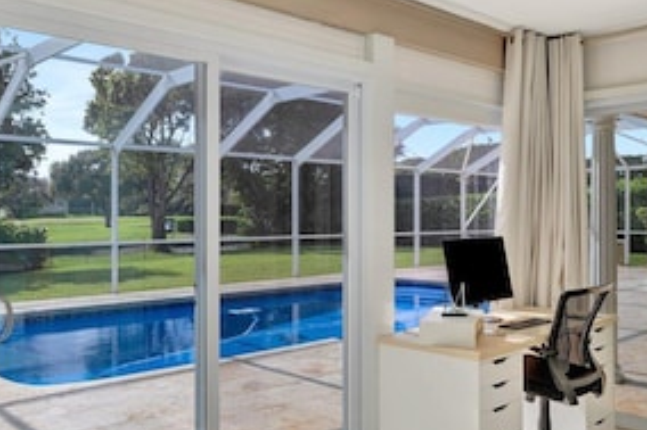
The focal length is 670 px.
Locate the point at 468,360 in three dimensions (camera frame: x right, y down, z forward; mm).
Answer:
(680, 683, 3117)

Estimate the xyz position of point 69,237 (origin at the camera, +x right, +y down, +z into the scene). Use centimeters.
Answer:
(-96, 9, 259)

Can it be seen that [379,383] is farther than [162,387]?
Yes

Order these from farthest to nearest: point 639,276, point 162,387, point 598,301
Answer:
1. point 639,276
2. point 598,301
3. point 162,387

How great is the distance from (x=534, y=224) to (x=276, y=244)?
1923mm

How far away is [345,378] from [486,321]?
2.91 feet

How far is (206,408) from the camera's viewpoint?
2.92 meters

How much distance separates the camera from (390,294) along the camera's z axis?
3690mm

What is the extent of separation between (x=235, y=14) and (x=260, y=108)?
46cm

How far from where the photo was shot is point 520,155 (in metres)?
4.39

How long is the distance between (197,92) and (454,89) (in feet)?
6.08

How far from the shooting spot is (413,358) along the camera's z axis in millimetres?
3366

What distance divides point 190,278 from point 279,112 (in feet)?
3.15

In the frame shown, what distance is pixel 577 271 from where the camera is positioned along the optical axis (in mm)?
4347

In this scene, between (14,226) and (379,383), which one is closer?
(14,226)

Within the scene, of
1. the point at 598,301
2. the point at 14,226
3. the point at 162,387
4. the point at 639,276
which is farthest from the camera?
the point at 639,276

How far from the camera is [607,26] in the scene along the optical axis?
428cm

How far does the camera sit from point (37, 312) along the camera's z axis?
2544 mm

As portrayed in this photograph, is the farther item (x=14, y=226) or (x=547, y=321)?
(x=547, y=321)

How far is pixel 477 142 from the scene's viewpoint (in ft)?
15.0

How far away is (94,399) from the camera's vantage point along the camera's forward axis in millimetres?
2750

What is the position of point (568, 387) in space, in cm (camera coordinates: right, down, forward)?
(124, 88, 335)

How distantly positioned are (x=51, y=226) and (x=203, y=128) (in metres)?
0.76
